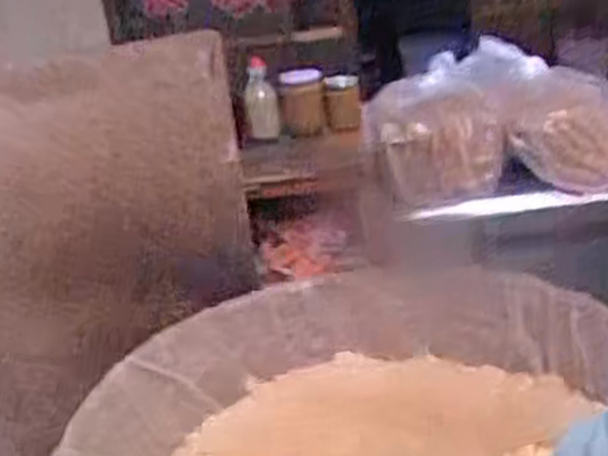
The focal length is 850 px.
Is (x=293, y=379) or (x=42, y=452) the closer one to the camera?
(x=293, y=379)

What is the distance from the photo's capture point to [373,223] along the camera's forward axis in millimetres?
1293

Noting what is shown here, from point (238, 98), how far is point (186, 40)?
0.723ft

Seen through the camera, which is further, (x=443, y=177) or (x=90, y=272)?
(x=90, y=272)

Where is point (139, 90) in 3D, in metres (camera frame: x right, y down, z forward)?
(-0.233, -0.195, 1.201)

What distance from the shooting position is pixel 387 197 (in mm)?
1247

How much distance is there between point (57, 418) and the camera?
1.53 metres

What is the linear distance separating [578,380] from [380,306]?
0.32 m

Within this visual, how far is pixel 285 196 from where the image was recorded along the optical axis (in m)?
1.37

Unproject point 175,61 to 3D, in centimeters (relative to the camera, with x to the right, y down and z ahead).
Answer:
(-18.1, -23.5, 120.2)

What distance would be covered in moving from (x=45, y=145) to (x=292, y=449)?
2.167ft

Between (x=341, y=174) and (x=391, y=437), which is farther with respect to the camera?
(x=341, y=174)

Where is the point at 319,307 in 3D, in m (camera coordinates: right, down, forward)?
(0.024, 0.124, 1.336)

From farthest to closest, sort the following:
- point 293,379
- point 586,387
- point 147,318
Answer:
1. point 147,318
2. point 293,379
3. point 586,387

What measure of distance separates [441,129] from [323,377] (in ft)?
1.33

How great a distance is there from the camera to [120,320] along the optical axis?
1464 millimetres

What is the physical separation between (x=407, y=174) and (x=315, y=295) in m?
0.25

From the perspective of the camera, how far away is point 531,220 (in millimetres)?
1192

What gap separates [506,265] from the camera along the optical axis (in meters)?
1.24

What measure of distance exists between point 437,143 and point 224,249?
0.42 metres

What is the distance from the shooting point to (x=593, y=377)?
113.8cm

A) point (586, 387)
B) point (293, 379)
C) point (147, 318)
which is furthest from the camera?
point (147, 318)

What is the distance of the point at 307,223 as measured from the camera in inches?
55.87
